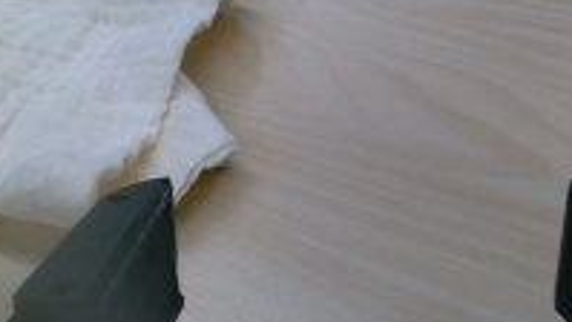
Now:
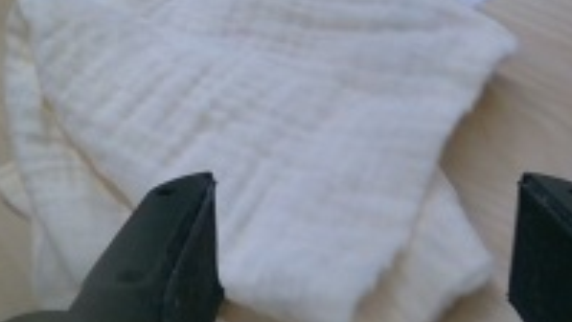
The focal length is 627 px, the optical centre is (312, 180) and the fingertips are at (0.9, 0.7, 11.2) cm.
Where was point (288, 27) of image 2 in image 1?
out of view
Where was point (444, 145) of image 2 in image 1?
[184, 49]
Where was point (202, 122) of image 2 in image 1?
out of view
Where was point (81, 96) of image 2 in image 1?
out of view
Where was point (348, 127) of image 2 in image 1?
[98, 53]
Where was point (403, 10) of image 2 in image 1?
out of view
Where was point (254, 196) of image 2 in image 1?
[4, 119]
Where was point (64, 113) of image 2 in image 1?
out of view
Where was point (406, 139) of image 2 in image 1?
[151, 51]
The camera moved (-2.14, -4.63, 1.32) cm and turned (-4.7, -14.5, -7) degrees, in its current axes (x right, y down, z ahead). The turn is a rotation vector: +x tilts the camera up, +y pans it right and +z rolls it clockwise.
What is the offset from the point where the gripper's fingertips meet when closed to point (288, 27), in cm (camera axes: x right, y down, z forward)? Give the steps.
Same point in image 1: out of view, so can't triangulate
Estimated depth ≈ 21.9 cm
Right of the camera = (x - centre x) * depth / focal length = (288 - 312) * 21.9 / 627 = -0.8 cm
Down from the camera = (y - centre y) * depth / focal length = (27 - 180) * 21.9 / 627 = -5.3 cm
Offset = (right, down, depth) - fingertips = (-0.8, -5.3, 21.9) - (0.9, 0.7, 11.2) = (-1.7, -6.0, 10.7) cm
Between the fingers? no
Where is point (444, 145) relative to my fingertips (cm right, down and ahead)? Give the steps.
Same point in image 1: (184, 49)
Lens distortion: small
Without the rotation = (184, 49) rotated by (4.7, 14.5, 7) degrees = (363, -8)
Disparity in y = -8 - 145 = -153 px
Pixels from centre = -8 - 180 = -188 px
Depth = (focal length * move down - pixels from centre * move ahead) / disparity = (627 * (-4.63) - (-188) * 1.32) / (-153) = (-2903.01 - (-248.16)) / (-153) = -2654.85 / (-153) = 17.4 cm
Right of the camera = (x - centre x) * depth / focal length = (444 - 312) * 17.4 / 627 = 3.7 cm
Down from the camera = (y - centre y) * depth / focal length = (145 - 180) * 17.4 / 627 = -1.0 cm
Offset = (right, down, depth) - fingertips = (3.7, -1.0, 17.4) - (0.9, 0.7, 11.2) = (2.8, -1.7, 6.2) cm
Between the fingers? no
